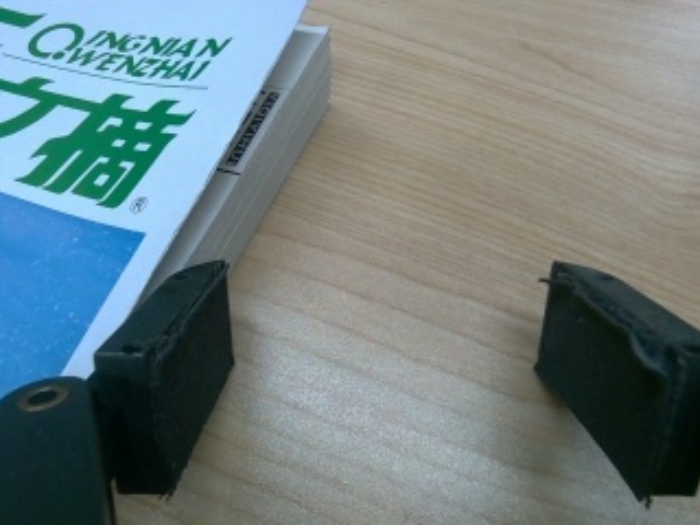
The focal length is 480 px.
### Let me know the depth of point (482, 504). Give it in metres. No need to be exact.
roughly 0.09 m

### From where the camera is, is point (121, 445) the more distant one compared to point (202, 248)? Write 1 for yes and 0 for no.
0

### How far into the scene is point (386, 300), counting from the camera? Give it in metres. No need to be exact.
roughly 0.11 m

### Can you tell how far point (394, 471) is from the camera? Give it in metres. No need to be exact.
roughly 0.09 m

